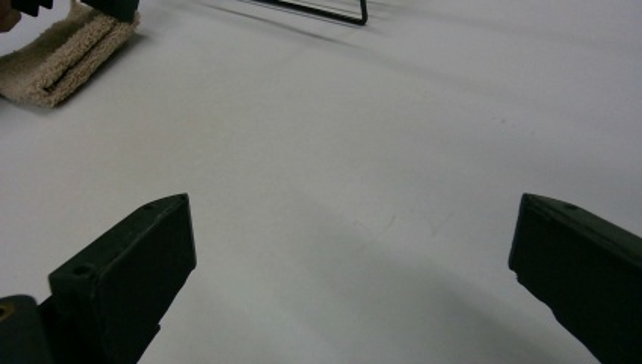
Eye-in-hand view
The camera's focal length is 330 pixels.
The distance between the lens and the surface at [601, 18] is 0.203 m.
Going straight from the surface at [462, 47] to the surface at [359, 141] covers 0.102 m.
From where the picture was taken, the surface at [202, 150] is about 0.207 m away.
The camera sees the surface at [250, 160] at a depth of 0.193 m.
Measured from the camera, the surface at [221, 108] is 0.229 m away.
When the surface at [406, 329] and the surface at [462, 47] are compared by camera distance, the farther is the surface at [462, 47].
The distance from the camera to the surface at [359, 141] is 0.184 m.
